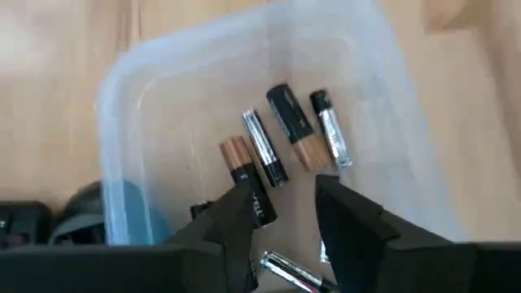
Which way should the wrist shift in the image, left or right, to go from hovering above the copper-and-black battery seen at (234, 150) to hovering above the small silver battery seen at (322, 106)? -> right
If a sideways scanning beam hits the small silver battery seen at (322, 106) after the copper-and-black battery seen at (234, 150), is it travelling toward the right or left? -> right
